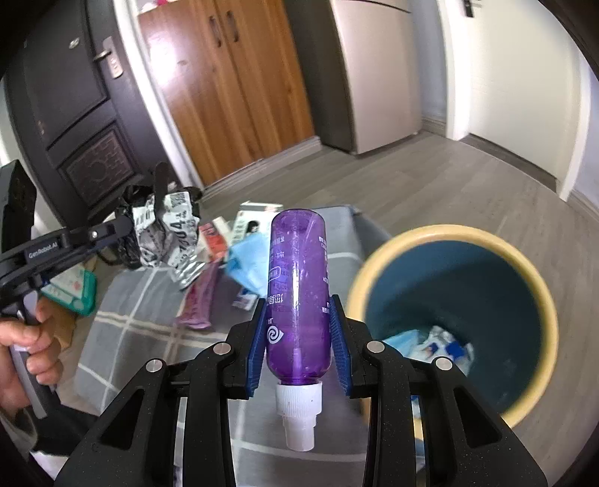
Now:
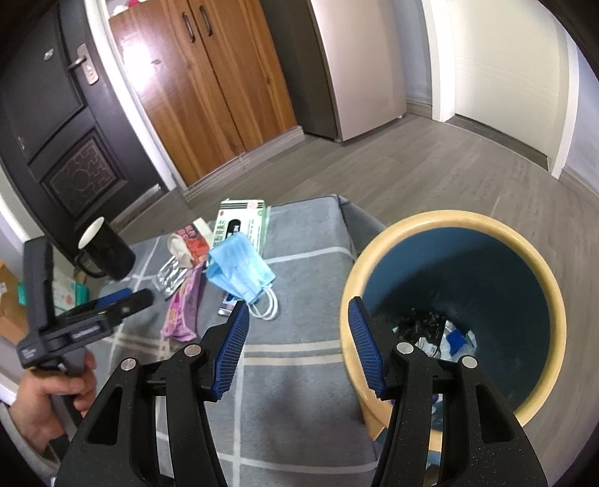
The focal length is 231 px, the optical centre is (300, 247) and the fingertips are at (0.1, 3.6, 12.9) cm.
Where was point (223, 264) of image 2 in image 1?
[241, 260]
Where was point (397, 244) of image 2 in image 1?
[402, 253]
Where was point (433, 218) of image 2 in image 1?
[437, 231]
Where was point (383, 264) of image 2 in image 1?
[389, 272]
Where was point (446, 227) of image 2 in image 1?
[448, 240]
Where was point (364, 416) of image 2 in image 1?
[362, 407]
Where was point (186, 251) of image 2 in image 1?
[205, 247]
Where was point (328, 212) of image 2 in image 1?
[340, 220]
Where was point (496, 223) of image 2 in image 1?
[498, 239]
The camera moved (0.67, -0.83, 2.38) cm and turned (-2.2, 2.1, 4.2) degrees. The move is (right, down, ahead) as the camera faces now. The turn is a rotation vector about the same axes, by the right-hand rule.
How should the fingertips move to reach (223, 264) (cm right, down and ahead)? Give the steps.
Match in image 1: (241, 260)
Lens distortion: too large to triangulate
Depth by eye ≈ 23.8 cm
Right of the camera ≈ -8.3 cm
Down from the camera ≈ 1.7 cm
Offset = (right, down, depth) - fingertips = (-8.3, 1.7, 23.8) - (0.1, 3.6, 12.9) = (-8.4, -1.9, 10.9) cm
Would the fingertips close on that exact spot? no
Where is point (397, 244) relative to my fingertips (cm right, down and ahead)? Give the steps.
Match in image 1: (402, 253)
Lens distortion: small
Corrected for the turn = (402, 253) rotated by (2.2, -2.1, -4.2) degrees = (392, 237)
Shift in y = 237 - 244 = -7 px, too small to triangulate
Depth by eye ≈ 23.9 cm
Right of the camera ≈ 10.7 cm
Down from the camera ≈ -0.4 cm
Offset = (right, down, depth) - fingertips = (10.7, -0.4, 23.9) - (0.1, 3.6, 12.9) = (10.6, -4.0, 11.0) cm
Would the fingertips close on that exact spot? no
